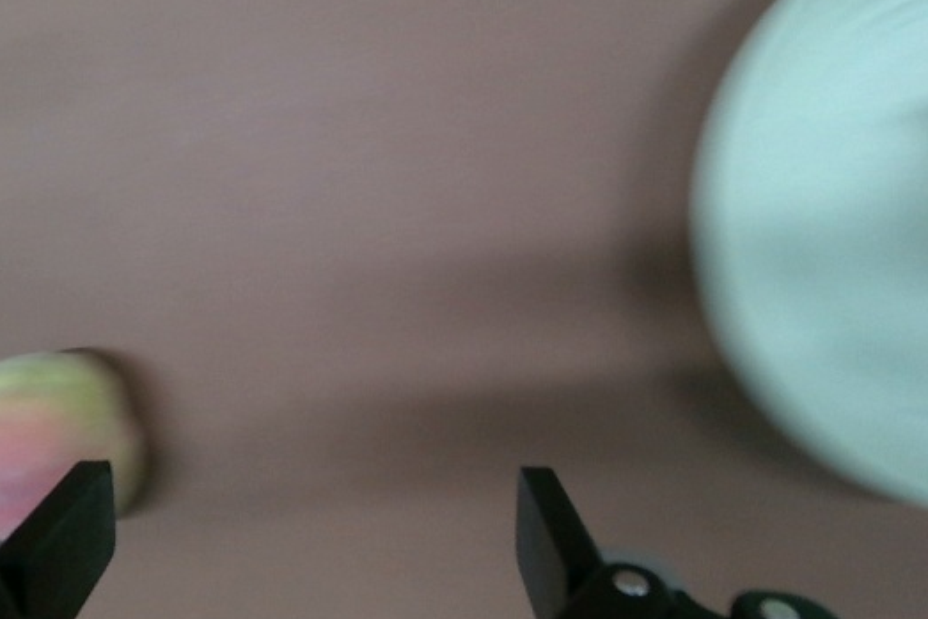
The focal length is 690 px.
Prompt: Wrist camera view: which way, up or down, to aim the gripper at the green plate near column 841, row 210?
Response: up

Prompt: Estimate the camera's range to the green plate near column 841, row 210.
Response: 26.3 centimeters

Prompt: How far apart sideways are the gripper tips and the green plate near column 841, row 210, and in what direction?
Response: right 19.5 centimeters

